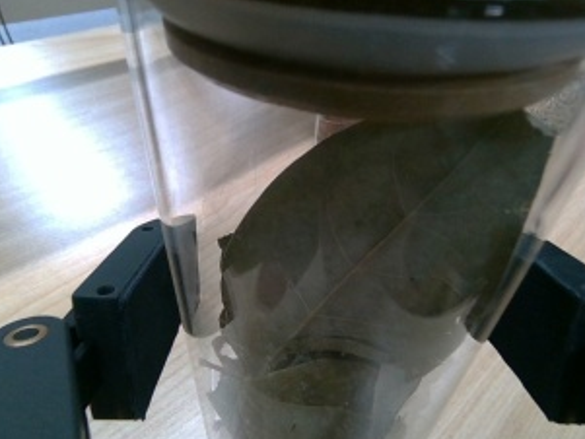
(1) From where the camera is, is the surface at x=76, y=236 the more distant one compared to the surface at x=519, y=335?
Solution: yes
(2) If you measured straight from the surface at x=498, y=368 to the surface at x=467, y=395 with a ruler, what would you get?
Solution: 2 centimetres
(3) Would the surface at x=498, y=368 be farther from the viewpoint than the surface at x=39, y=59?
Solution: no
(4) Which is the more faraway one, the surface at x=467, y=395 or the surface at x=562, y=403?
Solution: the surface at x=467, y=395
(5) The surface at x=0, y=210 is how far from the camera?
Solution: 24 centimetres
